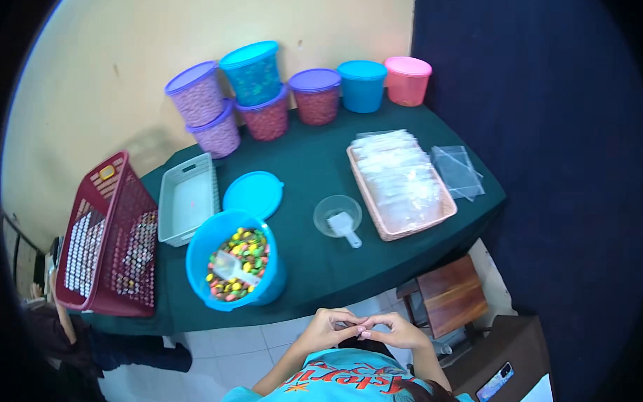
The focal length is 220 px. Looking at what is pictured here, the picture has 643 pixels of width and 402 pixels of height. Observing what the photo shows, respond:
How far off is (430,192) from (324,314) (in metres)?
0.434

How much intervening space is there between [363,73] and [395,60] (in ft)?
0.636

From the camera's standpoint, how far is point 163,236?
0.540 meters

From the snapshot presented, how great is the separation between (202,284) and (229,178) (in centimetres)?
51.1

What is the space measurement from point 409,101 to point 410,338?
895 millimetres

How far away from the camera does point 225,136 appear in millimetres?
726

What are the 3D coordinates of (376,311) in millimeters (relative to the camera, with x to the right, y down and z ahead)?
(310, 640, 1098)

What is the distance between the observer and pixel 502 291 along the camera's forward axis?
0.642 meters

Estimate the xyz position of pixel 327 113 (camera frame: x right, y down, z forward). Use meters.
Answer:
(0.021, -0.344, 0.805)

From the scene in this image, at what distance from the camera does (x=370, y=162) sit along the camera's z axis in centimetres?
60.2

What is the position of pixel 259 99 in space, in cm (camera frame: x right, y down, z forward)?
(-21.3, -34.3, 65.5)

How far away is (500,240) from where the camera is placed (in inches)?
25.36

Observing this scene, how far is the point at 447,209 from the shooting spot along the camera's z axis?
21.04 inches

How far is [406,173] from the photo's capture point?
567 millimetres

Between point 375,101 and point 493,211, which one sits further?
point 375,101

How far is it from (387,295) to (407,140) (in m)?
0.922

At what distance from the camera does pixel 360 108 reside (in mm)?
838

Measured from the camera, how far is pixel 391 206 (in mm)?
547

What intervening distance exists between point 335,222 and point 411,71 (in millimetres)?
673
